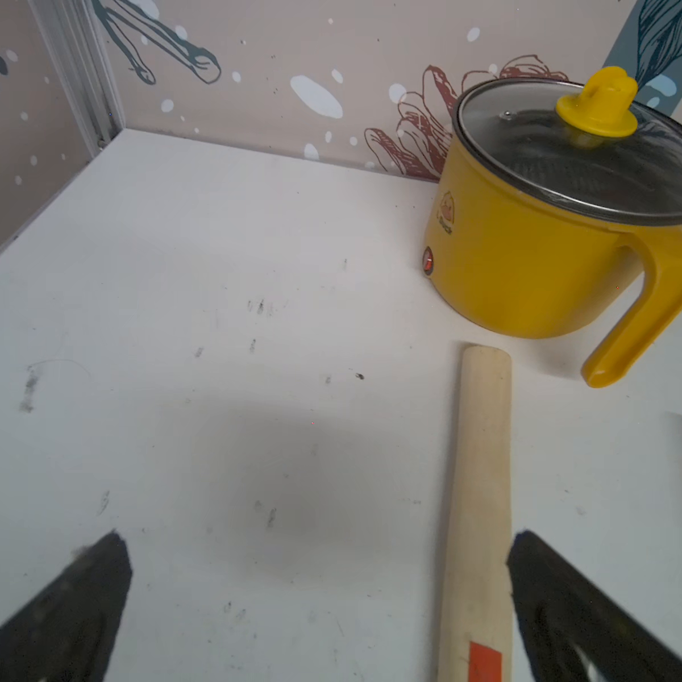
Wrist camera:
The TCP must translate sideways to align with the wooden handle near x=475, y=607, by 7.9 centimetres to the right.
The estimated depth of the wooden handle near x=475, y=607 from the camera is 18.9 centimetres.
